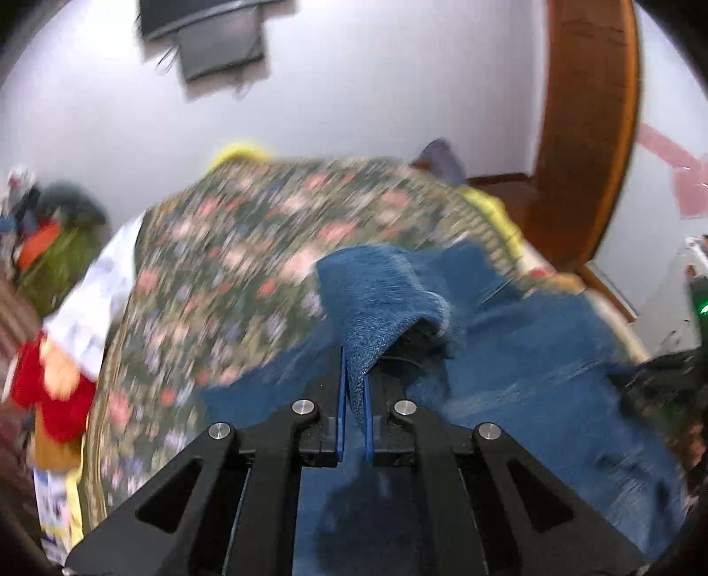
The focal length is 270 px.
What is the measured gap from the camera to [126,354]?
31.7 centimetres

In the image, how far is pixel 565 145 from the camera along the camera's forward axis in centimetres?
132.7

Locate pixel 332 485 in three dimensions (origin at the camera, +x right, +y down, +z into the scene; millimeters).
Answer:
(-16, 144, 158)

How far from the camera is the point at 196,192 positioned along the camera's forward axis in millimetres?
580

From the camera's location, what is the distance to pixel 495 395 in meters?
0.21

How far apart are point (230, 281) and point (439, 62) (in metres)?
1.60

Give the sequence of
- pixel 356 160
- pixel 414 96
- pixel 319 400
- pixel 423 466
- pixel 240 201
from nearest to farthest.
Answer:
pixel 423 466
pixel 319 400
pixel 240 201
pixel 356 160
pixel 414 96

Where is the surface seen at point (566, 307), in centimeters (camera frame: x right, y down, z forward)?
(25.6, 2.6, 25.4)

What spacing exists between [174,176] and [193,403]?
4.324ft

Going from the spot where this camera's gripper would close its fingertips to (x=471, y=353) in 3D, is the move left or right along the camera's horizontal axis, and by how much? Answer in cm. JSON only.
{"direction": "right", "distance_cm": 11.9}

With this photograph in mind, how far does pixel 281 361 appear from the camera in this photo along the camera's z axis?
0.948 feet

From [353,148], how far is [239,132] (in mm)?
625

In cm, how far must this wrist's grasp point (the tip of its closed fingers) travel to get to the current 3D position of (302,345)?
17.0

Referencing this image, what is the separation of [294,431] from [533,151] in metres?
2.46

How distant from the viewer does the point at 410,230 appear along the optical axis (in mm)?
424

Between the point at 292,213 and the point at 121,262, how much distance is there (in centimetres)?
44.8

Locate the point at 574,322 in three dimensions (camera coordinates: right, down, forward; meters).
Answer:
(0.252, 0.042, 0.234)

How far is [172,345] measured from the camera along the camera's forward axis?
1.070 ft

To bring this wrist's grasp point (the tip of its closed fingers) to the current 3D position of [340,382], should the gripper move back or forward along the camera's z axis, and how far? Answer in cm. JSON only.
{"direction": "back", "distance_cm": 3.9}

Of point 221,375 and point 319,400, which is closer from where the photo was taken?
point 319,400

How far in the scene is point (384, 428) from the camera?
0.238ft

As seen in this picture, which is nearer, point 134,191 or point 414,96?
point 134,191

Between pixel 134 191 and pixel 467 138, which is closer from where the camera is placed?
pixel 134 191

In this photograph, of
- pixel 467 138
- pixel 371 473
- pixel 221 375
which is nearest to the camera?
pixel 371 473

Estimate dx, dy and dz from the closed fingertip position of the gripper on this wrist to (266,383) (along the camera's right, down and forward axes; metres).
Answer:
(-0.095, 0.071, 0.142)

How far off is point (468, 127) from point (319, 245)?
1.66m

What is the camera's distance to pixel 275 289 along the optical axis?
13.47 inches
